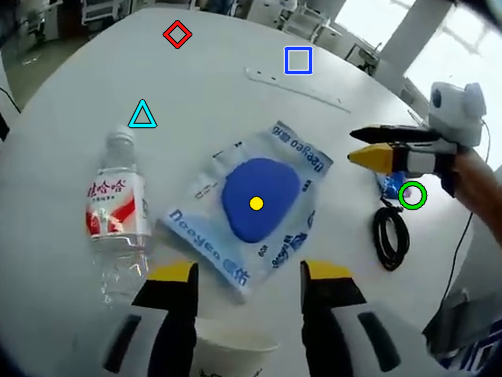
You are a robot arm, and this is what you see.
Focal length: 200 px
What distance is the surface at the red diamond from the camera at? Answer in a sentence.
Its depth is about 14.8 in.
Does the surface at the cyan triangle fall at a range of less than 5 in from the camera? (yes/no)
no
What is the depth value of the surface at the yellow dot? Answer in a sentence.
The depth is 7.9 in.
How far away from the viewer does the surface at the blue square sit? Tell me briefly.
Close to 19.9 in.
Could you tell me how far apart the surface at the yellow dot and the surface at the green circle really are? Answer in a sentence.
The distance is about 17.2 in.
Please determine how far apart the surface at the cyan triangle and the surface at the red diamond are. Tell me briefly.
~14.1 in
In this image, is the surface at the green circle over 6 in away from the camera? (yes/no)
yes
